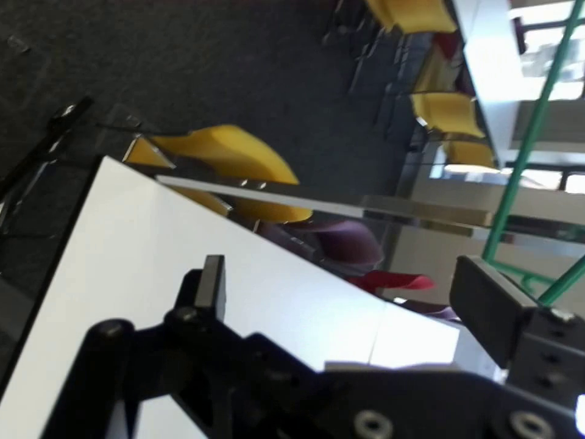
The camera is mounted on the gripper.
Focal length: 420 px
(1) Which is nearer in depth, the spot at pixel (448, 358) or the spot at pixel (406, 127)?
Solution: That would be the spot at pixel (448, 358).
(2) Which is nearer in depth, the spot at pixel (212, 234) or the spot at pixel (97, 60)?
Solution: That would be the spot at pixel (212, 234).
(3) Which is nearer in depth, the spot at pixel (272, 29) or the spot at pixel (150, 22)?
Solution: That would be the spot at pixel (150, 22).
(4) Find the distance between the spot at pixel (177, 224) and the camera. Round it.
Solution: About 91 cm.
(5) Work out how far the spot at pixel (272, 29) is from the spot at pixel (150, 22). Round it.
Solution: Straight line: 76 cm.
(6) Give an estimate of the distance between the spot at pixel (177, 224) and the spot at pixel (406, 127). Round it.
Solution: It comes to 328 cm.
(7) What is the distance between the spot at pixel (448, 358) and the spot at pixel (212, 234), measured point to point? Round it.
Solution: The distance is about 268 cm.
